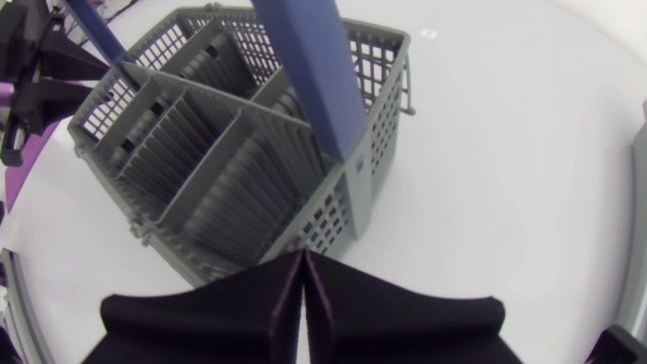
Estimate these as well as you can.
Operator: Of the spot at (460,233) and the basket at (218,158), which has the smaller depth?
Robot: Between the basket at (218,158) and the spot at (460,233), the nearer to the camera turns out to be the basket at (218,158).
